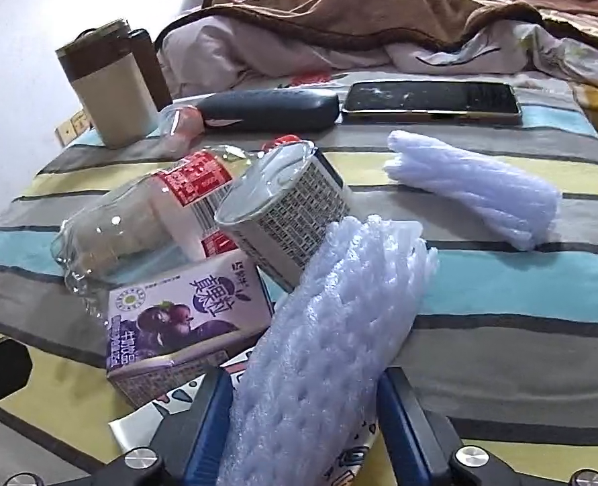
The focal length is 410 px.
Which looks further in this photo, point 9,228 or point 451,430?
point 9,228

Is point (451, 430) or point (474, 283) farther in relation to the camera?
point (474, 283)

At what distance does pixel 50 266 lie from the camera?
26.6cm

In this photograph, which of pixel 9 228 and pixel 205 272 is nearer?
pixel 205 272

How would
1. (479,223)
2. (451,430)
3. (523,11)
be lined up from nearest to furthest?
(451,430) < (479,223) < (523,11)

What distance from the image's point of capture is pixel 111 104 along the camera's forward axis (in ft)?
1.266

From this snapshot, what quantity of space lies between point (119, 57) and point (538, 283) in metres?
0.403

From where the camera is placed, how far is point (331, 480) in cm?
10.4

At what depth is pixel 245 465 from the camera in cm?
9.2

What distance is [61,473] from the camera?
5.50 inches

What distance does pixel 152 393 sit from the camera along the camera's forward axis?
14.4 cm

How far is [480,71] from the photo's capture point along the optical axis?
683 mm

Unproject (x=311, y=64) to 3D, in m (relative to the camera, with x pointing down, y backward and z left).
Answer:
(-0.362, -0.786, -0.024)

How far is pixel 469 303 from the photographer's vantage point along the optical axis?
174 mm

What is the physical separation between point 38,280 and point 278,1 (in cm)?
109.6

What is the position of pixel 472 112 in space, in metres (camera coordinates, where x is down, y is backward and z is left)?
(-0.110, -0.310, -0.143)

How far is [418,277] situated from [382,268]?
0.051 feet

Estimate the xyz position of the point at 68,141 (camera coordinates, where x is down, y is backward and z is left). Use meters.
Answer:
(-0.422, -1.444, 0.917)

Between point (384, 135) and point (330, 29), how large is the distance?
23.15 inches

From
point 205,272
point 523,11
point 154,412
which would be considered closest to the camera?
point 154,412

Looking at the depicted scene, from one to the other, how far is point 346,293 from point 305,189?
0.146 ft

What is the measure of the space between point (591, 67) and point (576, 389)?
2.643 ft

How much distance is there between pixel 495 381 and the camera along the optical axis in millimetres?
142
